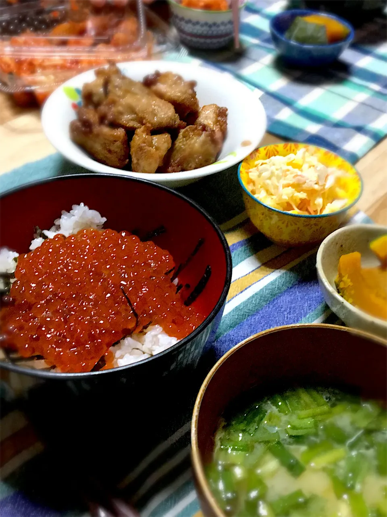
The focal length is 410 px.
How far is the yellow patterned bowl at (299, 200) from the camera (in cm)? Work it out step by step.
Edge pixels: (239, 181), (362, 182)
Physical size ≈ 9.3 cm
Size in pixels = √((362 - 239)² + (182 - 181)²) = 123 px
Distance = focal length · physical size / size in pixels = 410 · 9.3 / 123 = 31.0 cm
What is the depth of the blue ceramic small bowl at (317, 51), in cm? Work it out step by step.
Edge pixels: (269, 31), (354, 36)
Physical size ≈ 10.9 cm
Size in pixels = √((354 - 269)² + (36 - 31)²) = 85 px
Distance = focal length · physical size / size in pixels = 410 · 10.9 / 85 = 52.6 cm
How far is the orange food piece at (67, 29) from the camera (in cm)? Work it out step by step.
Edge pixels: (49, 32), (85, 30)
Physical size ≈ 4.4 cm
Size in pixels = √((85 - 49)² + (32 - 30)²) = 36 px
Distance = focal length · physical size / size in pixels = 410 · 4.4 / 36 = 50.1 cm
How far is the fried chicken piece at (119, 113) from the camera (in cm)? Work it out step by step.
Edge pixels: (105, 99), (135, 129)
Physical size ≈ 3.6 cm
Size in pixels = √((135 - 105)² + (129 - 99)²) = 42 px
Distance = focal length · physical size / size in pixels = 410 · 3.6 / 42 = 35.1 cm
